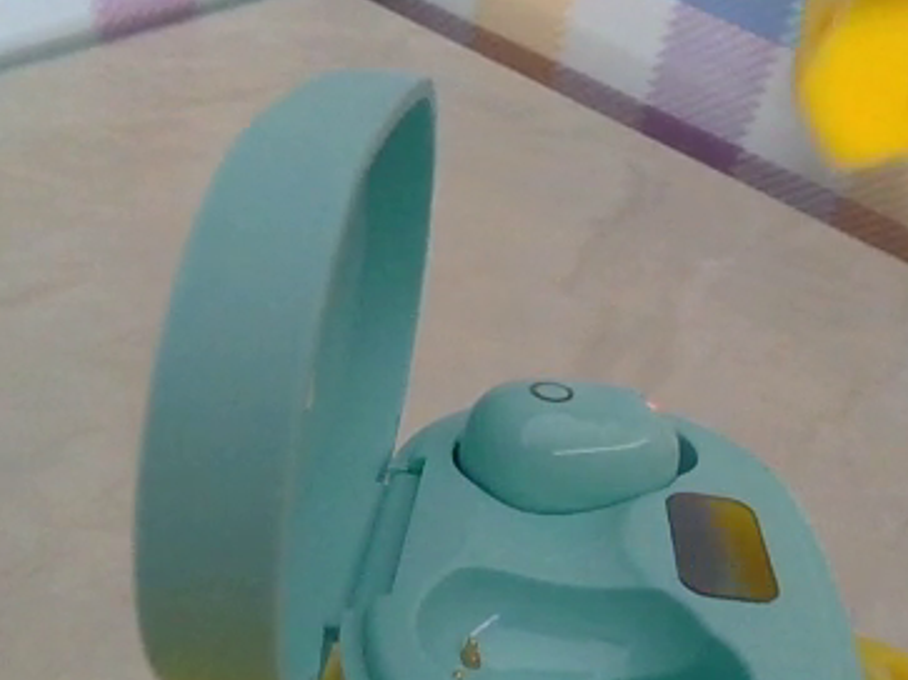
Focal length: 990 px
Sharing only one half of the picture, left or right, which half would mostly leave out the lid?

right

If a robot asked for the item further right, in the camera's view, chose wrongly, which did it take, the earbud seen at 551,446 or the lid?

the lid

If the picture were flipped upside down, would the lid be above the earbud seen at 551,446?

no

